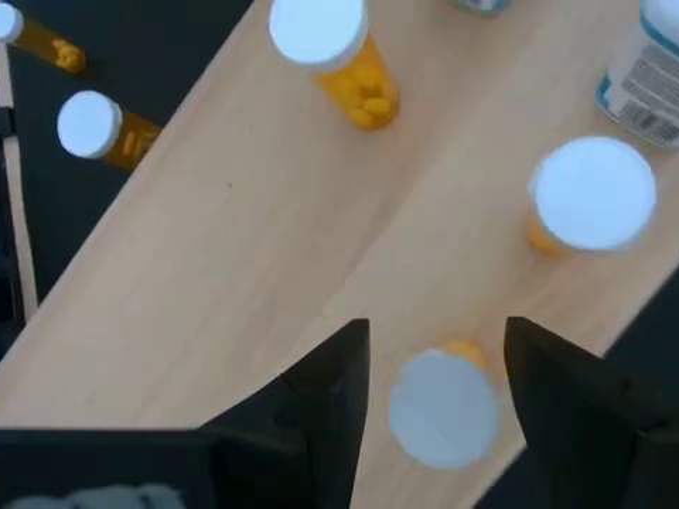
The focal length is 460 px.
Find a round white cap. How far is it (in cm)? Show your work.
Position in the image: (442, 412)
Endpoints: (393, 386), (493, 436)
Size in pixels = √((493 - 393)² + (436 - 386)²) = 112 px
Real size ≈ 2.6 cm
Depth = focal length · real size / size in pixels = 460 · 2.6 / 112 = 10.7 cm
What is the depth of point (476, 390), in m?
0.105
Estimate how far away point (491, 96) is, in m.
0.169
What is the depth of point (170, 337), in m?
0.192
